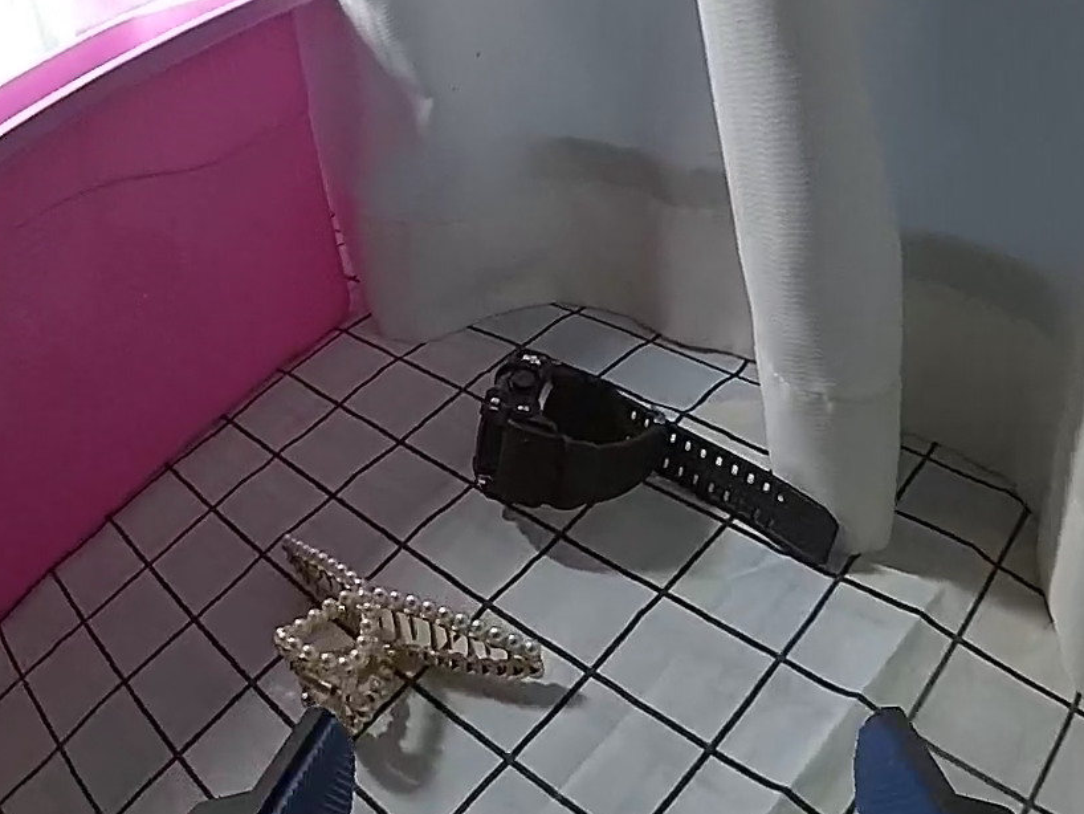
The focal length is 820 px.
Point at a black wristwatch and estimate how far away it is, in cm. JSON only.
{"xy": [567, 442], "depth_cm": 27.3}
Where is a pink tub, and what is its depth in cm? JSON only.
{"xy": [29, 304], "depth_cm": 25.7}
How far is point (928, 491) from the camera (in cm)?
30.4
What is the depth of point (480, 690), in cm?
26.7
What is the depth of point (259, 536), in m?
0.33
